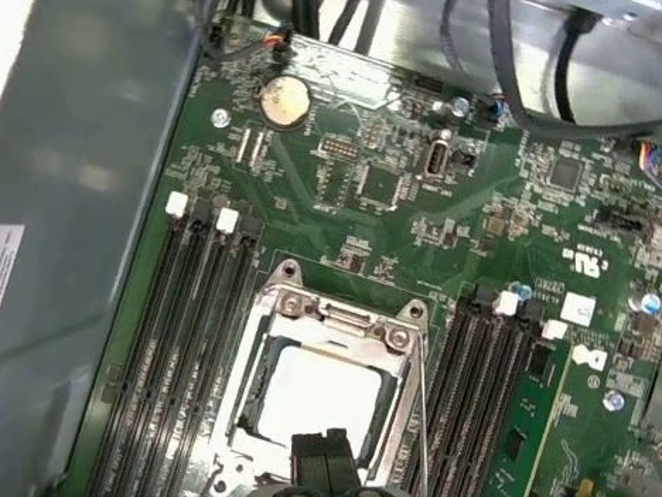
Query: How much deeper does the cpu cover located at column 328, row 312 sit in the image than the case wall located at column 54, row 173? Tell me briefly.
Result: 4 inches behind.
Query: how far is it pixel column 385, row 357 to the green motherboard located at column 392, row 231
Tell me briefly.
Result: 2 inches
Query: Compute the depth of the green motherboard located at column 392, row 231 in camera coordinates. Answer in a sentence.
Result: It's roughly 9 inches from the lens.
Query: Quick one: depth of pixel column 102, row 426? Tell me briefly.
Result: 9 inches from the camera.
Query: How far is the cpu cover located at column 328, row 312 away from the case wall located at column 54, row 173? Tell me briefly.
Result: approx 5 inches
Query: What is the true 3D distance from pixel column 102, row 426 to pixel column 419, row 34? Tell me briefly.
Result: Around 9 inches.
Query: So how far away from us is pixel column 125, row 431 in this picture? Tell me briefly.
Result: Close to 9 inches.
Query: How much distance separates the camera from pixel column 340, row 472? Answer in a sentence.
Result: It's about 5 inches away.
